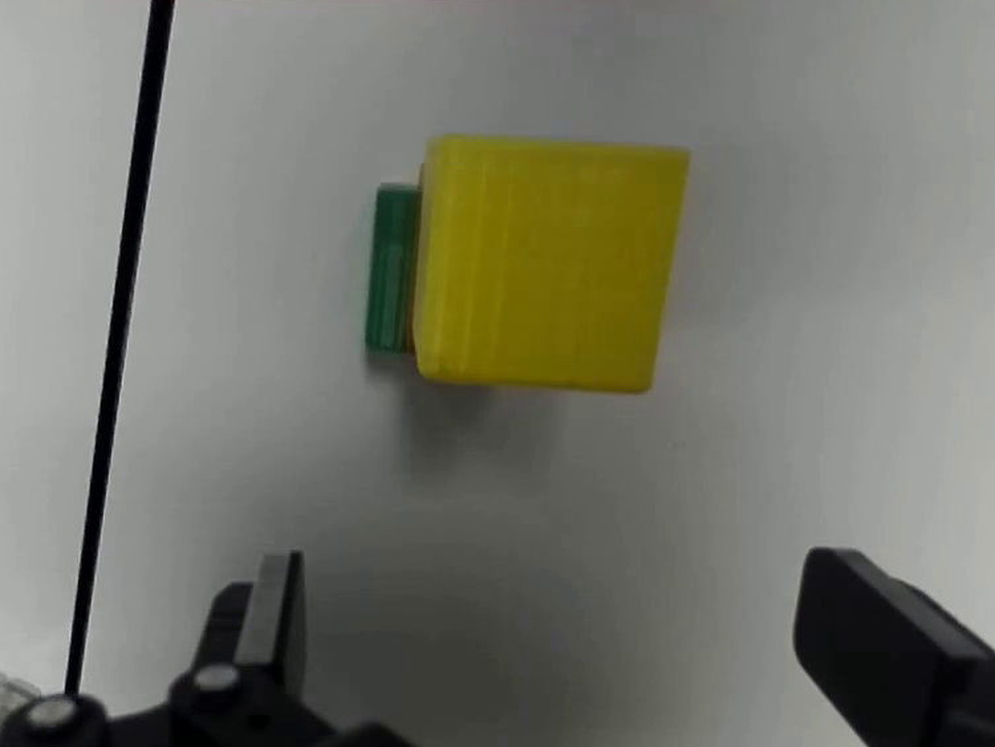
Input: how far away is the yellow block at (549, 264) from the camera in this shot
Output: about 18.1 cm
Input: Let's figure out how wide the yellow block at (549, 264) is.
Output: about 5.0 cm
